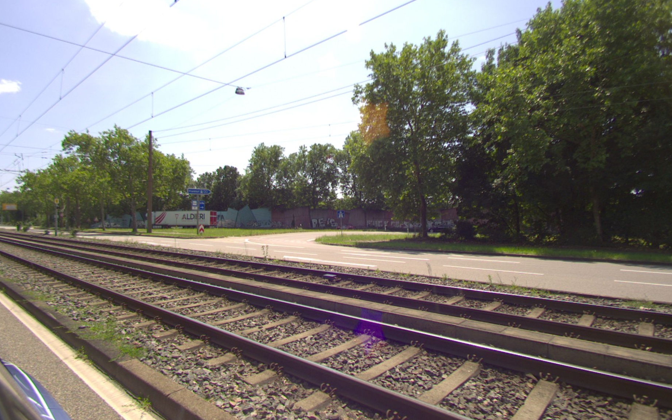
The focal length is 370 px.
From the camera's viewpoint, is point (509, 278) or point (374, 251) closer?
point (509, 278)

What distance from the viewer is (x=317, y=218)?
75450mm

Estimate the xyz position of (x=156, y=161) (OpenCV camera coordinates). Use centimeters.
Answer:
(-2277, -599, 4573)

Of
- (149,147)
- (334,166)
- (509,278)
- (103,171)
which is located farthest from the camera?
(334,166)

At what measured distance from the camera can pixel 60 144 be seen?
4194 cm

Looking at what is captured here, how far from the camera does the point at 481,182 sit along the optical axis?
26.8 metres

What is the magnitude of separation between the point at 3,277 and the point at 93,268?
2.55 m

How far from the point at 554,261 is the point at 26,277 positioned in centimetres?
1655

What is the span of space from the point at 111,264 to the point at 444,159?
21.7 m

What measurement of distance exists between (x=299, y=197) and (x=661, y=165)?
5736 centimetres

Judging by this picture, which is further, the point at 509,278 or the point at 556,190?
the point at 556,190

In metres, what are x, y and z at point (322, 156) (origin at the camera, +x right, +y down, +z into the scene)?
(-2.64, -10.32, 73.20)

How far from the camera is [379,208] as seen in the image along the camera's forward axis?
70564 mm

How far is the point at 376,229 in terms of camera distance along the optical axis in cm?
7096

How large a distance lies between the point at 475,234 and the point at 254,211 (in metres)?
57.9

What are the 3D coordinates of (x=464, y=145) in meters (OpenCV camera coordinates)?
(10.28, -5.01, 29.45)

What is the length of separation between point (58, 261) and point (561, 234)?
88.2 ft

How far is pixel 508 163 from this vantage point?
2655 centimetres

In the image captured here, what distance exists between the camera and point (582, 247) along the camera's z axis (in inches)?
733

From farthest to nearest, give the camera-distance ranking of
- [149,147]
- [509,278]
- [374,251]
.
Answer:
[149,147] → [374,251] → [509,278]

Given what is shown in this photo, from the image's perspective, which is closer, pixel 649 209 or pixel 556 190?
pixel 649 209

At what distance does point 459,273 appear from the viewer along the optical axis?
990 cm

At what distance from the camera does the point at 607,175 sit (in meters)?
19.9
